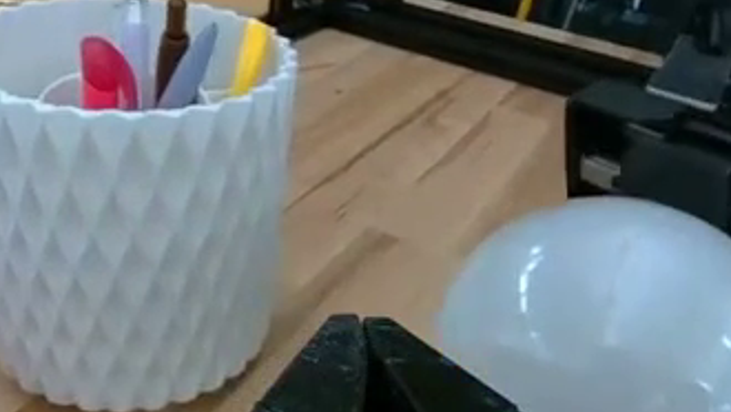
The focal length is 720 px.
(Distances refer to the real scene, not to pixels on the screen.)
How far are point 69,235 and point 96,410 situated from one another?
0.07 m

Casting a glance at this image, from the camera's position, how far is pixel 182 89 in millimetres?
225

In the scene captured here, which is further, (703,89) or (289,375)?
(703,89)

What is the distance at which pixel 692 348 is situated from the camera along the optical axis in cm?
13.5

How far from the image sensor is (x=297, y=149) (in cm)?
45.9

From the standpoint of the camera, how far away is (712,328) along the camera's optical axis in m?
0.14

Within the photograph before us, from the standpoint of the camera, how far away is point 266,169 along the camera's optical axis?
0.23m

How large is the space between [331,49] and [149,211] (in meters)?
0.45

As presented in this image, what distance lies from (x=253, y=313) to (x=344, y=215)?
0.465 feet

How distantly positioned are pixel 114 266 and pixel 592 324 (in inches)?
5.52

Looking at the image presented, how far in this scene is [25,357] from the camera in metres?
0.23

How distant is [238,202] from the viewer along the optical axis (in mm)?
224

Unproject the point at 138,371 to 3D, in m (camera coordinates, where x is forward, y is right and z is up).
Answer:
(0.237, -0.078, -0.057)

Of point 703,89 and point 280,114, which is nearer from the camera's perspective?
point 280,114

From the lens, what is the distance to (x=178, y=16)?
8.53 inches

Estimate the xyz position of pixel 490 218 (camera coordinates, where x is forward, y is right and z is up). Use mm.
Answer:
(419, 69, -7)

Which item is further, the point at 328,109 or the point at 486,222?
the point at 328,109
